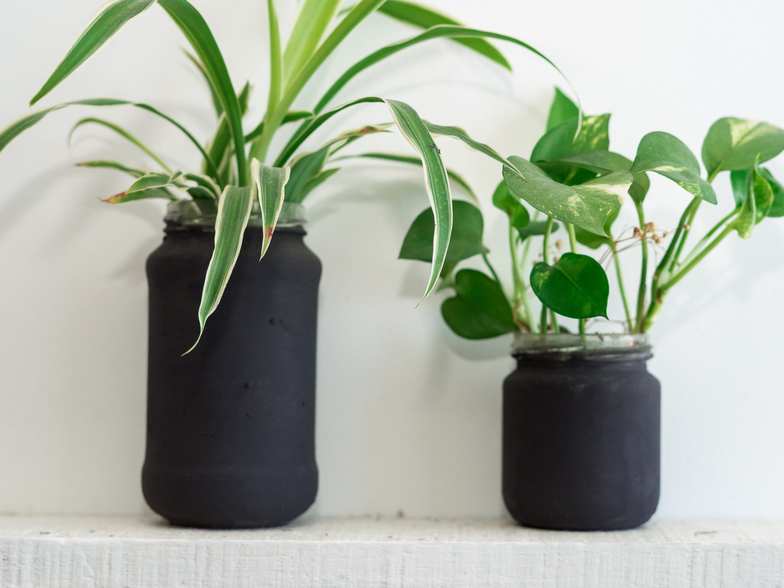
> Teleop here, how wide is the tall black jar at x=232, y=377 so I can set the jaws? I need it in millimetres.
72
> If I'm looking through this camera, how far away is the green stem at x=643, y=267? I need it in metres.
0.477
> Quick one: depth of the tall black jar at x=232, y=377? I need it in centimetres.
45.1
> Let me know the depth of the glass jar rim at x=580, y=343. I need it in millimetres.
466
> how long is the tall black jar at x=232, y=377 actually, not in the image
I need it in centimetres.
13.9
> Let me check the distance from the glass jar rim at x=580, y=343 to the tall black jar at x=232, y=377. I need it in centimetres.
15.5
